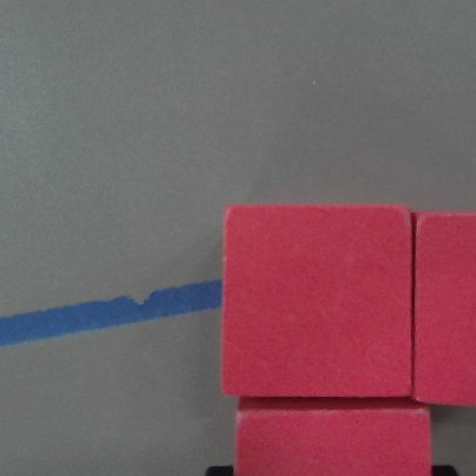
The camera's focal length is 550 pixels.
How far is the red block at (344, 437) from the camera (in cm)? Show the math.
Physical size ~ 5.0 cm
Endpoints: (236, 437), (429, 437)
Size in the image = 429 - 236 = 193 px
Depth = focal length * physical size / size in the image = 550 * 5.0 / 193 = 14.2 cm
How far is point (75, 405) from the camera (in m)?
0.19
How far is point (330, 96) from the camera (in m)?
0.20
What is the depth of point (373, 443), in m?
0.14
